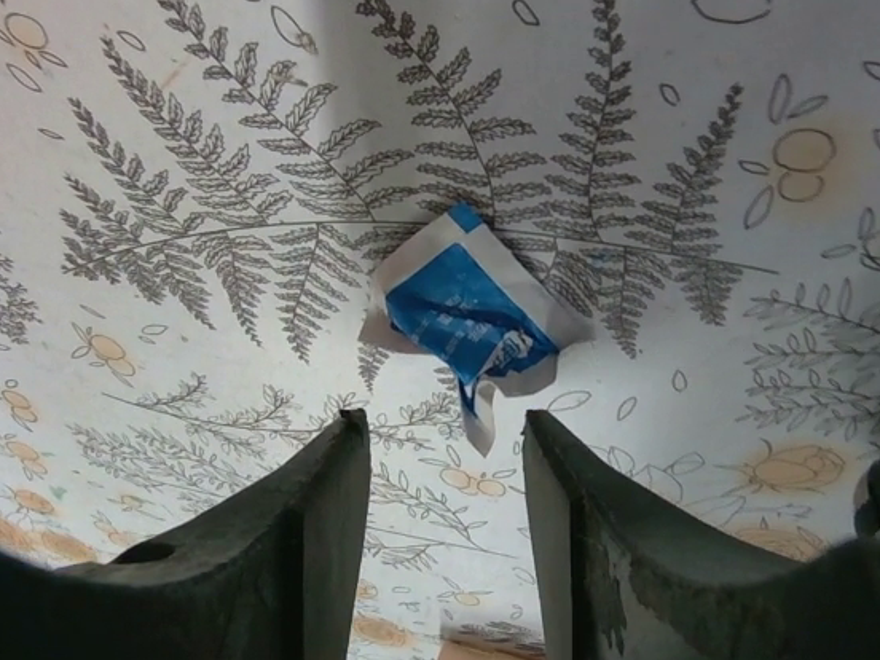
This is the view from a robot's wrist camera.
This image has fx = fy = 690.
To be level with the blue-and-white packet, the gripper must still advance 15 mm.
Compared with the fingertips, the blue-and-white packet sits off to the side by 4 mm to the right.
